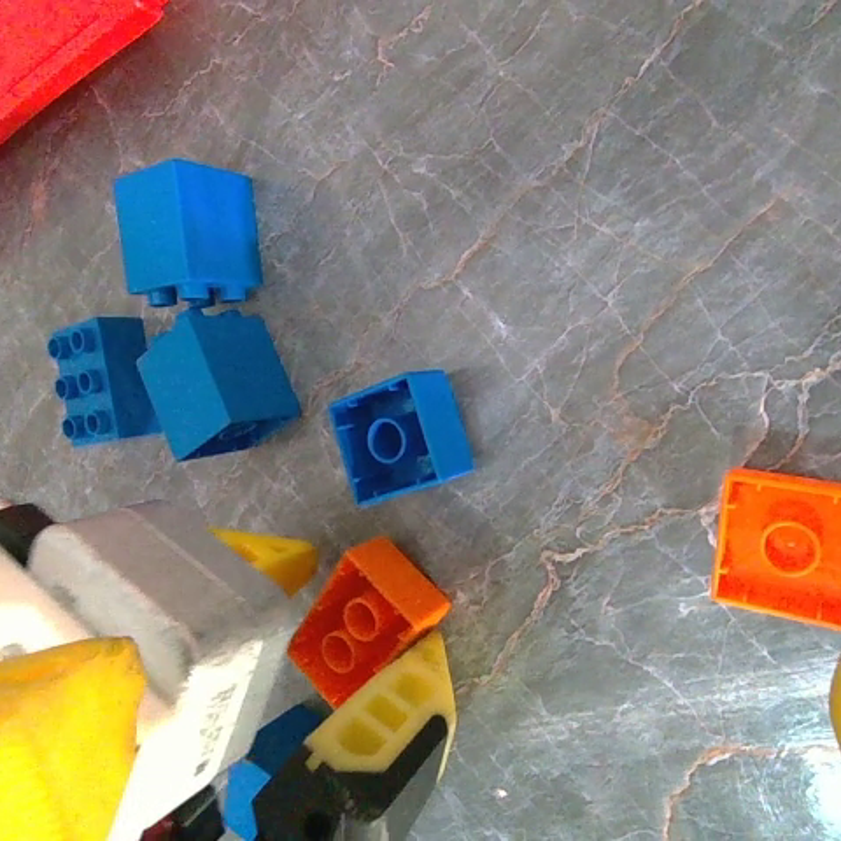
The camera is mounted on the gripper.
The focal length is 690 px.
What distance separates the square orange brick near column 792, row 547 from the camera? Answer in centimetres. 15.8
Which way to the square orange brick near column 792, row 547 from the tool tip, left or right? right
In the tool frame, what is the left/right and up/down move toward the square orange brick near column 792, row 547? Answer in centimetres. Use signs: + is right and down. (7.0, 2.4)
